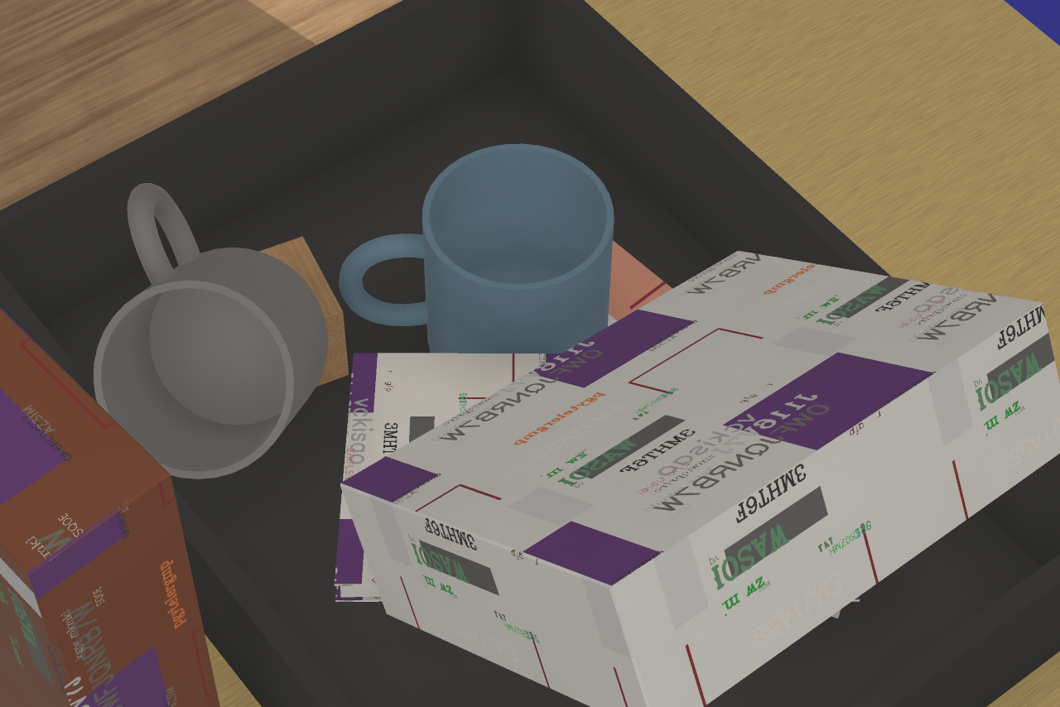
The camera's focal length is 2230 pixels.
Q: Give me the range from the camera to the box at x=709, y=476.
A: 0.73 meters.
Q: Give me the range from the camera to the surface at x=106, y=231.
A: 0.98 meters.
Q: Give me the range from the camera to the mug at x=503, y=240.
A: 1.00 meters.
Q: Give me the range from the camera to the surface at x=354, y=332.
A: 0.99 meters.
Q: Give me the range from the camera to the surface at x=431, y=593.
A: 0.79 meters.
Q: Give me the range from the camera to the surface at x=243, y=492.
A: 0.94 meters.
Q: How far off is the surface at x=408, y=262 from whoever took this picture?
A: Roughly 1.02 meters.
Q: Not the pixel distance, the real one: how far is the mug at x=503, y=240 from the box at x=709, y=476?
A: About 0.29 meters.
